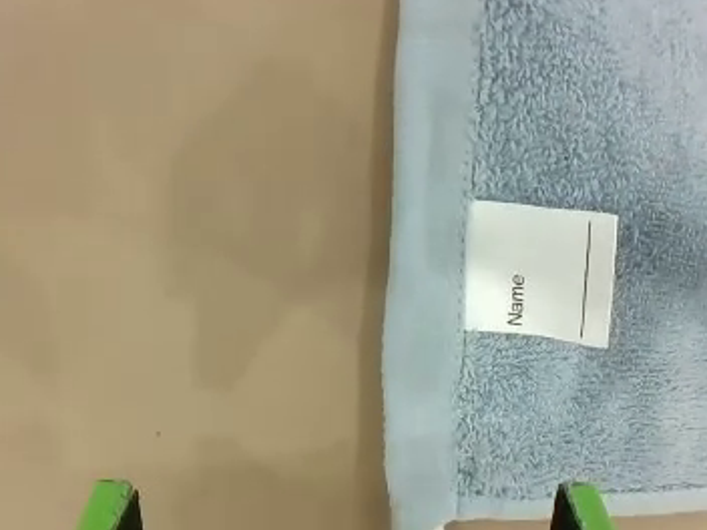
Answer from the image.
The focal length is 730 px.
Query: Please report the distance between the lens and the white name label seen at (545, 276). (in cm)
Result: 16.5 centimetres
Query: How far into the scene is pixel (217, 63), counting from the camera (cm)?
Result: 15.4 centimetres
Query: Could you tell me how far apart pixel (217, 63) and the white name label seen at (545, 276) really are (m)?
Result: 0.088 metres
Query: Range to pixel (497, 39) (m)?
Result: 0.154 metres
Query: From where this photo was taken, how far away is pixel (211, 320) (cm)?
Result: 16.6 centimetres
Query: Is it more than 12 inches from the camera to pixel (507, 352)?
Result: Nope
